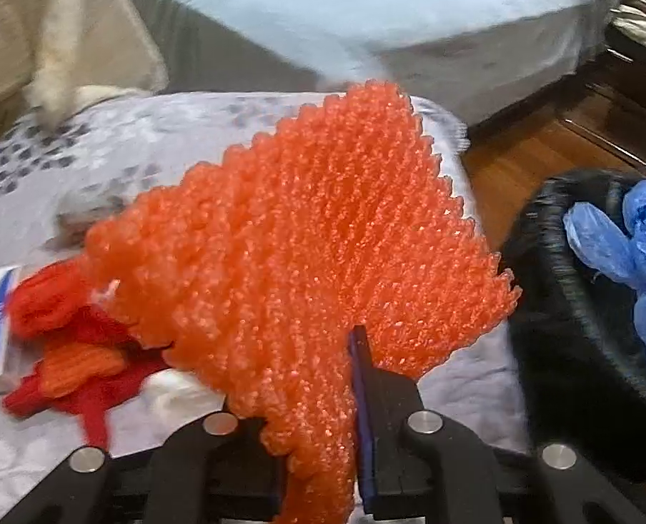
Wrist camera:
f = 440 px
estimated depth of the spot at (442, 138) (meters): 0.473
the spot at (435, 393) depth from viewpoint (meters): 0.293
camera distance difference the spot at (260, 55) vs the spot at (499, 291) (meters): 0.626
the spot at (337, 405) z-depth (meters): 0.086
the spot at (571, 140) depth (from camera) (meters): 1.358
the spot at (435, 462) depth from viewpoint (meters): 0.069
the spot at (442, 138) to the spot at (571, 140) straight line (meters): 1.203
